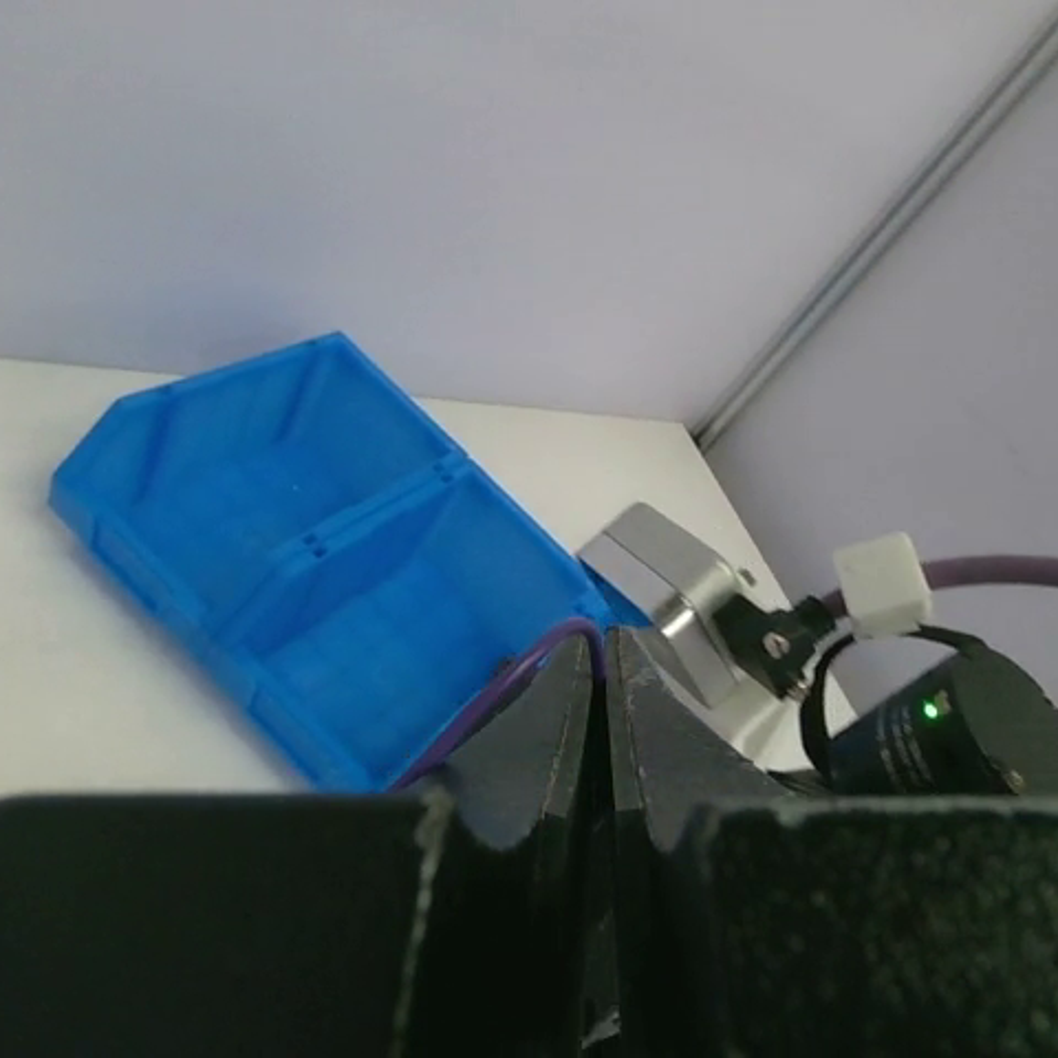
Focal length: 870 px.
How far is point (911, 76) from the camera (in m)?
0.796
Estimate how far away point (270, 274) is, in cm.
68.3
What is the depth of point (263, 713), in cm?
54.7
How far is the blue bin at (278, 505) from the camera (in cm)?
65.1
